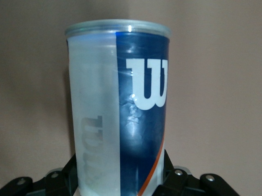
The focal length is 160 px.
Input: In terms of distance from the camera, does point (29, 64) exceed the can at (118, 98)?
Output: Yes.
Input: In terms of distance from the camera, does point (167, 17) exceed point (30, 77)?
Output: Yes.
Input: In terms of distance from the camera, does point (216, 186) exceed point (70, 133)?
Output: No.
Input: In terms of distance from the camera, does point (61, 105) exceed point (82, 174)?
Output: Yes.
